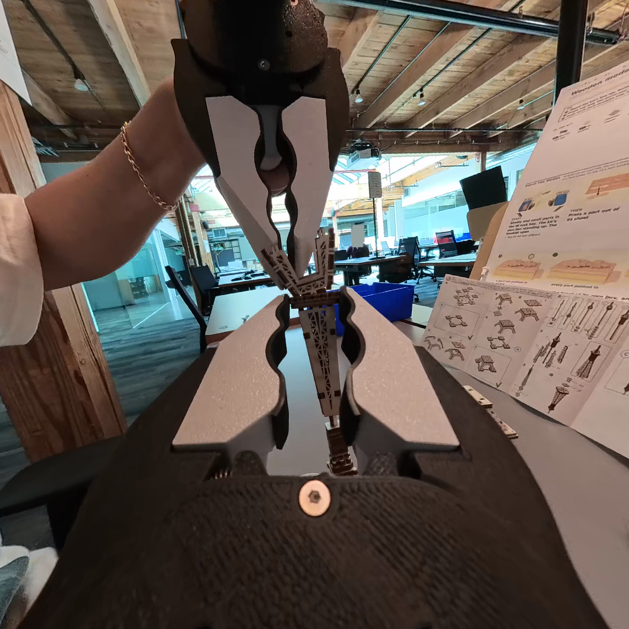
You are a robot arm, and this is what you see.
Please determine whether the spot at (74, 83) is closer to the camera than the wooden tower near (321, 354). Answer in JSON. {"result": false}
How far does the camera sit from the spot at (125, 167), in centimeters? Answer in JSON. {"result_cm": 23.7}
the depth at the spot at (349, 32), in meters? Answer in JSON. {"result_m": 3.027}
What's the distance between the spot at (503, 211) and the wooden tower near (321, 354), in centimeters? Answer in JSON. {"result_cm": 56.4}
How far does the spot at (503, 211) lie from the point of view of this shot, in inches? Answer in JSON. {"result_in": 20.2}
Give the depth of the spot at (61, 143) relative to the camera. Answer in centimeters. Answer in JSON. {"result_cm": 395.4}
